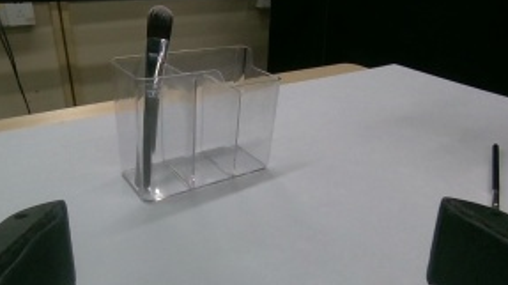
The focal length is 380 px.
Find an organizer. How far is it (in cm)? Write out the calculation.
Pixel: (207, 137)
Edge pixels: (117, 131), (274, 116)
Span in the image = sqrt((274 - 117)**2 + (131 - 116)**2) = 158 px
True span ~ 13.2 cm
Depth = focal length * true span / span in the image = 380 * 13.2 / 158 = 31.7 cm
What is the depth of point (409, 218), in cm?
30.5
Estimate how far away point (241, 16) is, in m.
1.81
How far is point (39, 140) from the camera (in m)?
0.39
